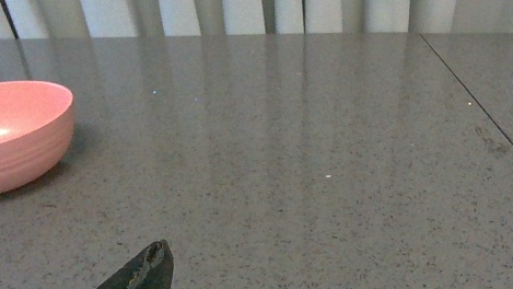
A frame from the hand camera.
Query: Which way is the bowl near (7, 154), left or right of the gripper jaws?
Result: left
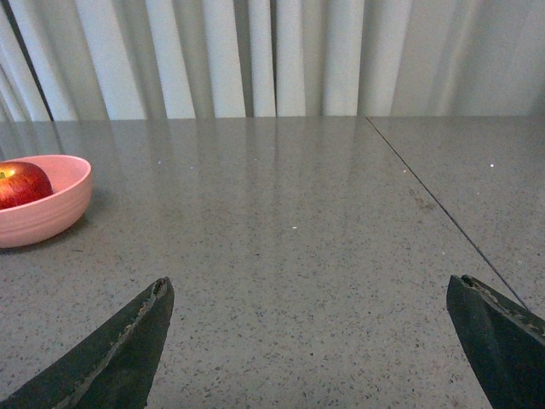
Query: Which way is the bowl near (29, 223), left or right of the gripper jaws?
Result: left
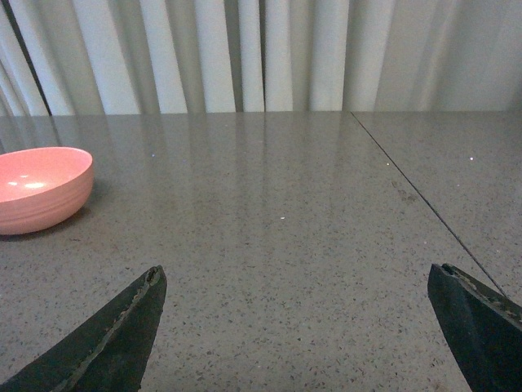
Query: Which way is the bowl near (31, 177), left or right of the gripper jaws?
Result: left
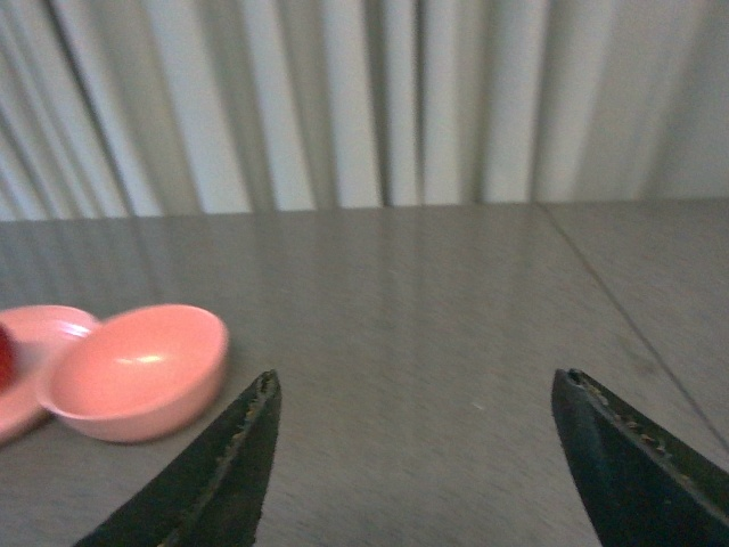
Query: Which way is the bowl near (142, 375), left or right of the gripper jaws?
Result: left
